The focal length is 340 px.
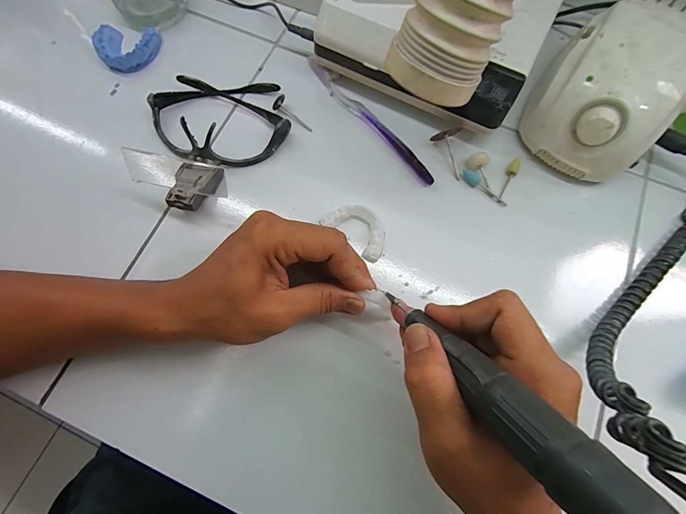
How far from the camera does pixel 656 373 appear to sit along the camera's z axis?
0.279 meters

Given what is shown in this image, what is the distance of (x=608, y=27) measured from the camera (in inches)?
11.09

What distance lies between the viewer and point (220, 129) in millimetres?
339

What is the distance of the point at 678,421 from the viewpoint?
0.267 metres

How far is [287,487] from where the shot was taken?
0.248 meters

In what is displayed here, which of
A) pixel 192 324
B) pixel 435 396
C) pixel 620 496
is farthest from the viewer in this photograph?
pixel 192 324

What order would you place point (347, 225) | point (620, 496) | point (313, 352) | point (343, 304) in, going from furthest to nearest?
point (347, 225) > point (313, 352) > point (343, 304) > point (620, 496)

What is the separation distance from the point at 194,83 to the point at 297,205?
16.4 centimetres

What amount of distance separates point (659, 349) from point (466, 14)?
0.306 metres

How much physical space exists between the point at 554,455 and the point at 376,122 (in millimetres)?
297

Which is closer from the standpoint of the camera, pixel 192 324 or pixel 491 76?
pixel 192 324

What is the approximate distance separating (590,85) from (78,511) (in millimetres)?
738

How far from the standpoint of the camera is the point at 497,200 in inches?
12.51

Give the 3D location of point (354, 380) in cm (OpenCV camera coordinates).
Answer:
(0.9, 9.8, 26.8)

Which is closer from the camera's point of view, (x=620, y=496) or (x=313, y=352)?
(x=620, y=496)

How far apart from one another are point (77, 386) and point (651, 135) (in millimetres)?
508

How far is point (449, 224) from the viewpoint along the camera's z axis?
0.311 meters

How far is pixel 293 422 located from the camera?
0.261 metres

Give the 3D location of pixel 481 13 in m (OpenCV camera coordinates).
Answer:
(0.073, -0.129, 0.179)

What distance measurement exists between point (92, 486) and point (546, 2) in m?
0.737

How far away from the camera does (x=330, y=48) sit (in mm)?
319

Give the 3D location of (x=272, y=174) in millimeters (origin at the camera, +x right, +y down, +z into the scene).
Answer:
(-68, -80, 325)

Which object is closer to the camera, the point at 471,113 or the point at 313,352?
the point at 313,352
